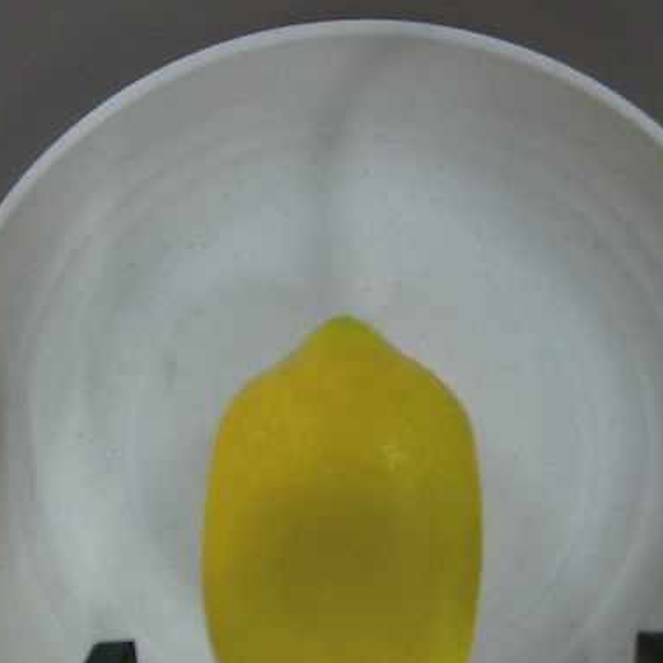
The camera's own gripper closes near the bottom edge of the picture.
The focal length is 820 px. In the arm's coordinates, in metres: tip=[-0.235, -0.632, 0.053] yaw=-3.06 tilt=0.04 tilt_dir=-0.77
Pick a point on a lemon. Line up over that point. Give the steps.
Lemon: pixel (346, 535)
Going straight down, the gripper lands at: (381, 654)
Error right in the image ≈ -0.007 m
Error up in the image ≈ 0.028 m
Image right, in the arm's axes = (cos(yaw), sin(yaw)) = (cos(-3.06), sin(-3.06)) = (-0.997, -0.082)
Image up, in the arm's axes = (-sin(yaw), cos(yaw)) = (0.082, -0.997)
Move = error right × image right + error up × image up = -0.007 × (-0.997, -0.082) + 0.028 × (0.082, -0.997) = (0.009, -0.027) m
Goal = tip + move = (-0.235, -0.632) + (0.009, -0.027) = (-0.226, -0.659) m
Length of the move = √(0.009² + (-0.027)²) = 0.028 m
Lined up already (within 0.02 m)? 0.028 ≥ 0.02, so no
